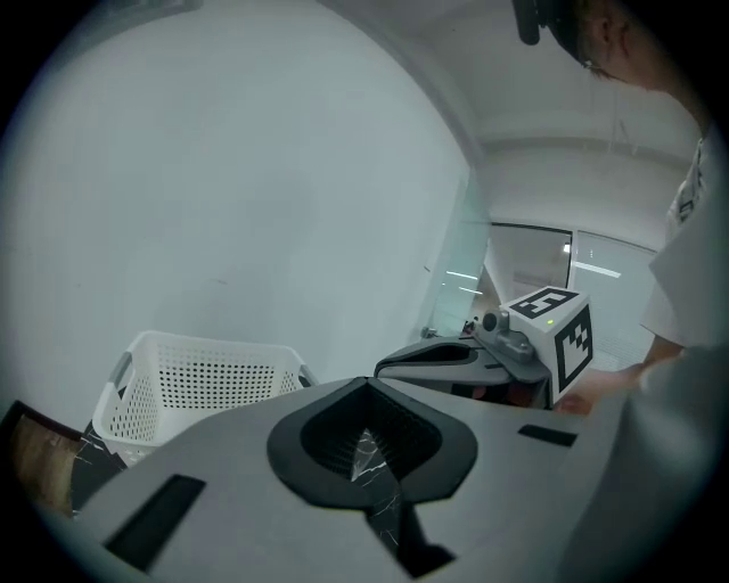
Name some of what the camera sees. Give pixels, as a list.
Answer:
- basket (198, 382)

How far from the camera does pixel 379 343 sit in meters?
1.000

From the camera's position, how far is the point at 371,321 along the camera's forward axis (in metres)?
0.920

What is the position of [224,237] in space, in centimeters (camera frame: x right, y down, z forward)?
(-44.9, -17.6, 44.7)

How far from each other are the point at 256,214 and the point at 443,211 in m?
1.147

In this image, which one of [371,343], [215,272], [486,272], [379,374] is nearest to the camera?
[379,374]

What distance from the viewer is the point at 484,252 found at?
61.68 inches

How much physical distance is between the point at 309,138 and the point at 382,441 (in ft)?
2.700

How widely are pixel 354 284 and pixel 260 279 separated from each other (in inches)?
15.95

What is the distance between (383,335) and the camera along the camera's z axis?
3.286ft

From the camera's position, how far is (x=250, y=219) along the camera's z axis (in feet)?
1.577

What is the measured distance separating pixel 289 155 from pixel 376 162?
404 millimetres

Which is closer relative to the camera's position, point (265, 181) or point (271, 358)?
point (271, 358)

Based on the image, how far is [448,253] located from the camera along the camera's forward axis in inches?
48.87

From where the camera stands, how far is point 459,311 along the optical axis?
149.2 cm

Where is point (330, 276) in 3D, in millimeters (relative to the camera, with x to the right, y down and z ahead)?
(-145, -68, 715)

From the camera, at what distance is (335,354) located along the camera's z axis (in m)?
0.817

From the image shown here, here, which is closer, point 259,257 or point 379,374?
point 379,374
